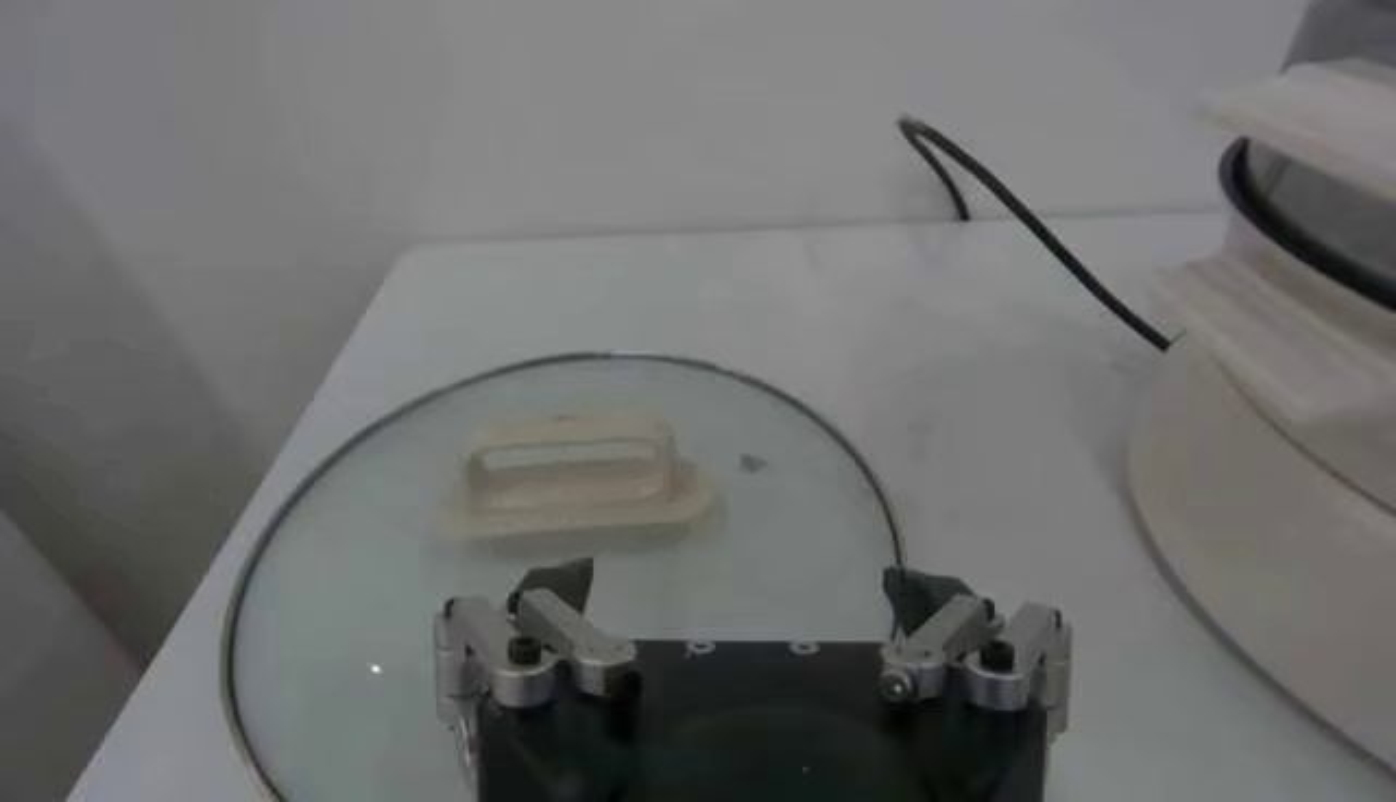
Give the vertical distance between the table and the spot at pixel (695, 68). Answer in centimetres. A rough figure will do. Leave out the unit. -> 11
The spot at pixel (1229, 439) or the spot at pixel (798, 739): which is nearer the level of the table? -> spot at pixel (1229, 439)
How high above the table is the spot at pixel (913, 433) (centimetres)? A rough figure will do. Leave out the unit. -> 0
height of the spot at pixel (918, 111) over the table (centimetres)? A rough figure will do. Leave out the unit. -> 8
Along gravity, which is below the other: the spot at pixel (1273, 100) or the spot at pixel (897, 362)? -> spot at pixel (897, 362)
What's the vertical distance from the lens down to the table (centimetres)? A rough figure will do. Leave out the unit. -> 24
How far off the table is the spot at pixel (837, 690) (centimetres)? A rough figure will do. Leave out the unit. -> 12
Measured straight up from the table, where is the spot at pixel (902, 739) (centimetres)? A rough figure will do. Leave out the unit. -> 13
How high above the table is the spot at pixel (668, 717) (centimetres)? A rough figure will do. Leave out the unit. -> 13
